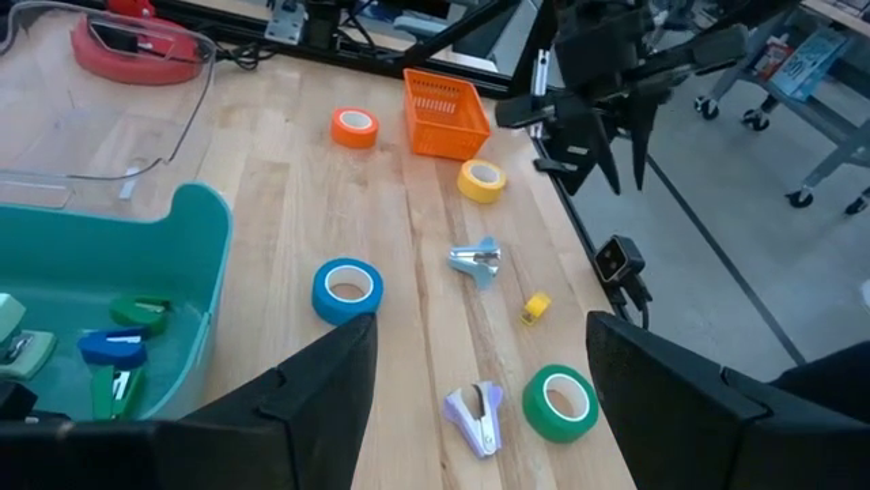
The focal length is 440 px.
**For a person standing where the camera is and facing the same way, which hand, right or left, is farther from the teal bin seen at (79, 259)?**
right

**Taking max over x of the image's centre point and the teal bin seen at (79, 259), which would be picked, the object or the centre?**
the centre

